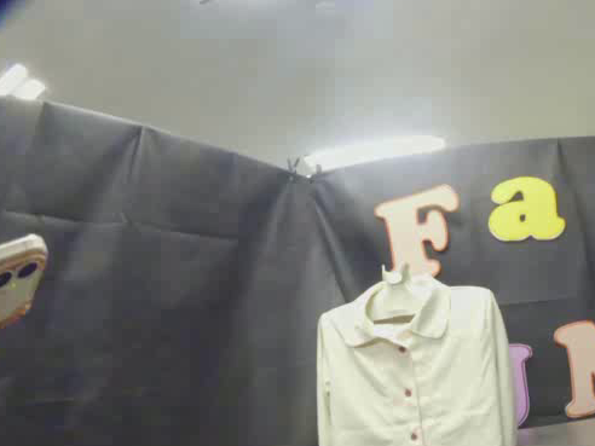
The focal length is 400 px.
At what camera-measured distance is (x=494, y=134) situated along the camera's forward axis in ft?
8.986

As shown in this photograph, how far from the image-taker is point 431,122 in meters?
2.764

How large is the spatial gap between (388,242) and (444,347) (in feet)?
1.776

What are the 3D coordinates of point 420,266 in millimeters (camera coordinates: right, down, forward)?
(356, 144, 1106)

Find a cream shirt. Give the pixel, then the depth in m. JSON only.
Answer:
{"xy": [419, 409], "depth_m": 0.656}

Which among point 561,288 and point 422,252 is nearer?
point 561,288

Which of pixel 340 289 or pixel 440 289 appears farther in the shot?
pixel 340 289

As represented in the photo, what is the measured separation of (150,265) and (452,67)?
2.282m

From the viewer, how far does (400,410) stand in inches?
26.61

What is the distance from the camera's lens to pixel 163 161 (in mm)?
1044

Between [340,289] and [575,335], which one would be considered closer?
[575,335]

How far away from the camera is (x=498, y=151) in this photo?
1.179 metres

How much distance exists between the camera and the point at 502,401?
0.595 m

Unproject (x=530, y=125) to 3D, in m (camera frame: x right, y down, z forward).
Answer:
(1.635, -0.951, 2.587)

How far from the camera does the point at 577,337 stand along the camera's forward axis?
818mm

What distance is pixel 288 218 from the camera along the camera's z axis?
128.0 centimetres

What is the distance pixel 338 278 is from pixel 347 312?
313 millimetres

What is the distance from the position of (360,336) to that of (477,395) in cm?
29.3
